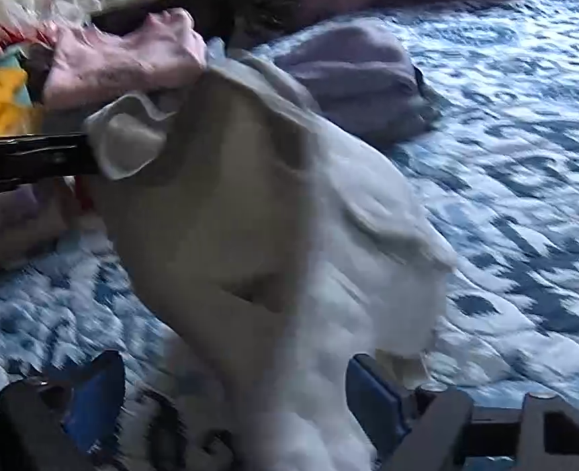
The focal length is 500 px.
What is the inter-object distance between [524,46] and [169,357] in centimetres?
83.0

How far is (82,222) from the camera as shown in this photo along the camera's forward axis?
607 mm

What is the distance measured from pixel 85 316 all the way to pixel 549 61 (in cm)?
79.3

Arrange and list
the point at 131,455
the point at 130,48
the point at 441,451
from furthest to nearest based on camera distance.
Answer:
1. the point at 130,48
2. the point at 131,455
3. the point at 441,451

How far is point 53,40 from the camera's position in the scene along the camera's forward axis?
1.273 metres

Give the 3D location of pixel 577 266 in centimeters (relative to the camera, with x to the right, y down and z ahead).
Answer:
(24.0, 2.4, 36.4)

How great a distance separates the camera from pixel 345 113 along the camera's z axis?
55.1 cm

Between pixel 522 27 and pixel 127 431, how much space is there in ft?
3.362

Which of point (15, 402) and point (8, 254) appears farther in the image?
point (8, 254)

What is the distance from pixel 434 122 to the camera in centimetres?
61.5

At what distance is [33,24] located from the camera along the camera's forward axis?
130.0 centimetres

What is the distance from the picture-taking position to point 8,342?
0.446 metres

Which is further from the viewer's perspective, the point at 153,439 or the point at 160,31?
the point at 160,31

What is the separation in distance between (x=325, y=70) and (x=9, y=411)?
1.759 ft

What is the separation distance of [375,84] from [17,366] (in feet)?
1.558

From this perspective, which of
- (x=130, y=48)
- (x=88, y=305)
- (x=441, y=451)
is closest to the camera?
(x=441, y=451)

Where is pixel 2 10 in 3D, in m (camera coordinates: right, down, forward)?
(-0.870, -0.710, 1.251)

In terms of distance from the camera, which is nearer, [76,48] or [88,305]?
[88,305]

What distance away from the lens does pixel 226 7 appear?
85.73 inches

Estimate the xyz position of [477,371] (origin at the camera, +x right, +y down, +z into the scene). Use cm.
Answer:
(12.4, 8.7, 30.2)

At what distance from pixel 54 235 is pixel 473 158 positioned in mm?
509

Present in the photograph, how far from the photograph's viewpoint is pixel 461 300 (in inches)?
14.33

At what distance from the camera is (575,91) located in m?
0.620
